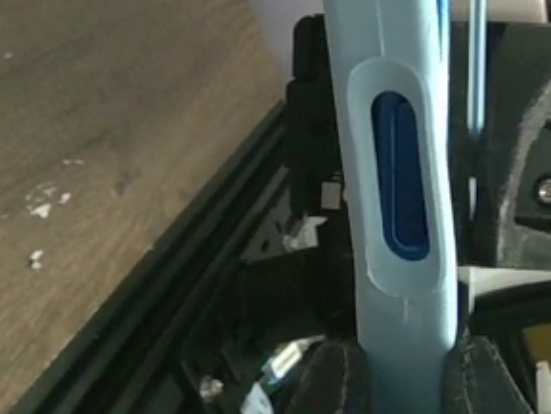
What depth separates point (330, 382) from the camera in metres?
0.081

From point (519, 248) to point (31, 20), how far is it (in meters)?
0.366

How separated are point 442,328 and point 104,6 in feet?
1.571

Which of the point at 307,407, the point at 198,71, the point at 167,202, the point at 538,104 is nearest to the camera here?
the point at 307,407

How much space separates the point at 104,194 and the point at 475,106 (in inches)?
14.26

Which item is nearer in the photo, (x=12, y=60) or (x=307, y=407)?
(x=307, y=407)

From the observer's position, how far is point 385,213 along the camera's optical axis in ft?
0.268

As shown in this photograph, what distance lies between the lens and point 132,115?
0.520 metres

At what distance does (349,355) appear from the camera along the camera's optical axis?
8.8cm

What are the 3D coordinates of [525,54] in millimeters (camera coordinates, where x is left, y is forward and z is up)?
(-61, 175, 37)

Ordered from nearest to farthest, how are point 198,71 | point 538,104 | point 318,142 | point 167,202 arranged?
1. point 538,104
2. point 318,142
3. point 167,202
4. point 198,71

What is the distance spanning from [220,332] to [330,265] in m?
0.084

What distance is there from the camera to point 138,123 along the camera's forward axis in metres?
0.525

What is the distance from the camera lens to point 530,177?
18.8 centimetres

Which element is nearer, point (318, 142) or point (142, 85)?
point (318, 142)

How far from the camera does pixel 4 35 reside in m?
0.431

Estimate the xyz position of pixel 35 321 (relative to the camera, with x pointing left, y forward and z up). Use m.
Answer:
(0.117, 0.405, -0.055)

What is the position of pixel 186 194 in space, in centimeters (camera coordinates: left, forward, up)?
(6.2, 55.6, 1.0)

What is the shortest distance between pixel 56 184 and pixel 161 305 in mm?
107

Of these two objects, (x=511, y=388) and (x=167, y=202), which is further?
(x=167, y=202)

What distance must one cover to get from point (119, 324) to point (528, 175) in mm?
323

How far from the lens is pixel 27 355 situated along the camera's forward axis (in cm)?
39.7

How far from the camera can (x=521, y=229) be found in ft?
0.557
